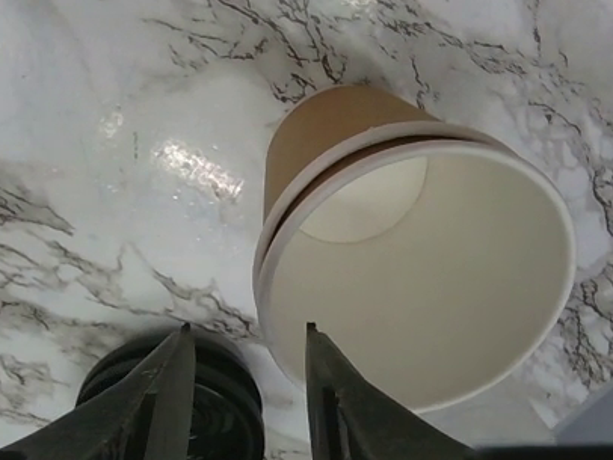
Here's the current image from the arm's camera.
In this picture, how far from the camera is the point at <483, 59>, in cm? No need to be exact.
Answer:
24 centimeters
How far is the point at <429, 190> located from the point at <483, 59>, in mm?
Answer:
57 millimeters
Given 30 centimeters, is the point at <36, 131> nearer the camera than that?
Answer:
Yes
